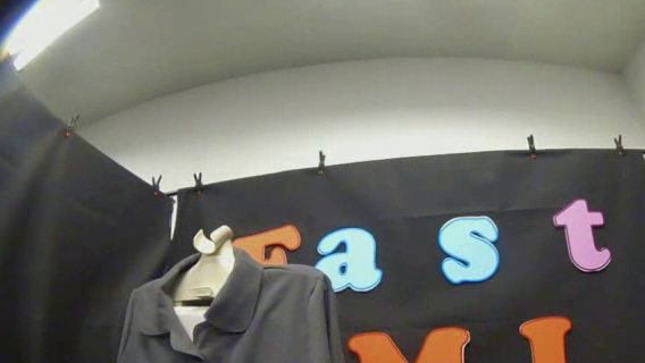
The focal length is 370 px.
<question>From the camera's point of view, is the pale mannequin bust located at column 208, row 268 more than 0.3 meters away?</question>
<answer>yes</answer>
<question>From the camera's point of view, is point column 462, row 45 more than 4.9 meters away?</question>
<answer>no</answer>
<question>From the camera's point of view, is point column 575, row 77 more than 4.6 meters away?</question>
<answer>no</answer>
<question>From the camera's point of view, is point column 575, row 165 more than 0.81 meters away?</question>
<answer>yes</answer>
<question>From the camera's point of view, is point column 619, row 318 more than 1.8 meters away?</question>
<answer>no</answer>
